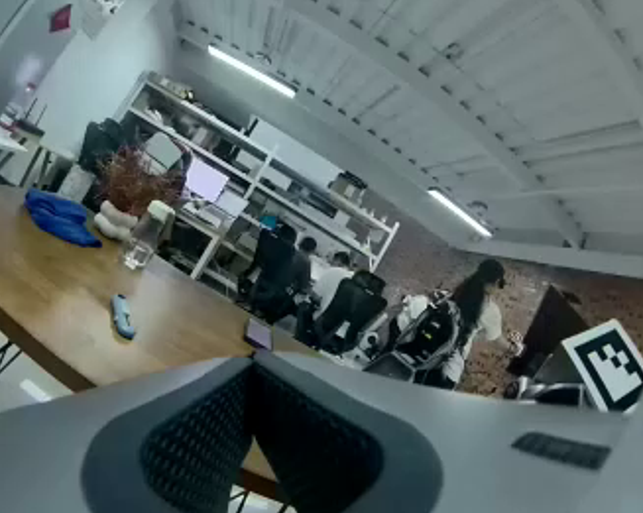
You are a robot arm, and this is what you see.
<question>Work out how far the surface at (378,171) is from the surface at (366,276). Answer in m.</question>
<answer>It comes to 2.05 m.</answer>
<question>Camera distance of the surface at (231,215), in m?</question>
<answer>Looks like 3.09 m.</answer>
<question>Is the surface at (162,63) nearer the camera than the surface at (378,171), or is it the reverse?</question>
<answer>I'd say the surface at (162,63).</answer>
<question>What is the distance between the camera and the surface at (366,276), in m?</question>
<answer>It's 3.00 m away.</answer>
<question>The surface at (394,195) and the surface at (148,14): which is further from the camera?</question>
<answer>Farther: the surface at (394,195)</answer>
